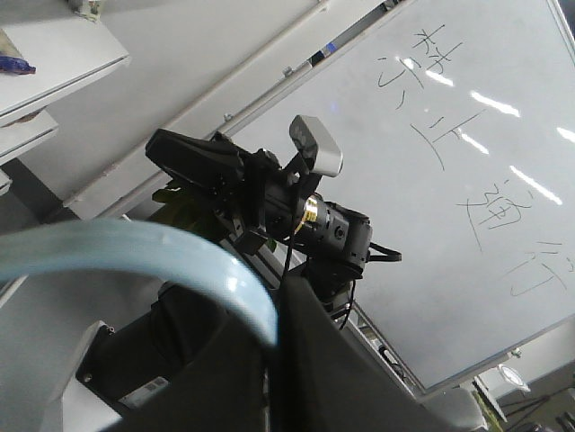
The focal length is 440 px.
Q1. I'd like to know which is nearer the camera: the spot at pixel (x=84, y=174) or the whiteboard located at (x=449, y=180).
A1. The whiteboard located at (x=449, y=180).

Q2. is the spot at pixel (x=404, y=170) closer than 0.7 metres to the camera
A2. Nope.

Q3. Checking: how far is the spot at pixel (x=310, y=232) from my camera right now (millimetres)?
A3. 437 millimetres.

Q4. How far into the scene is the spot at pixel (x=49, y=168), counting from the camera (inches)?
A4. 63.1 inches.

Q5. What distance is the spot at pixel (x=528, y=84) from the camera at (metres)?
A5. 1.173 metres.

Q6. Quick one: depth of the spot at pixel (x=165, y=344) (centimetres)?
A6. 43.4 centimetres.

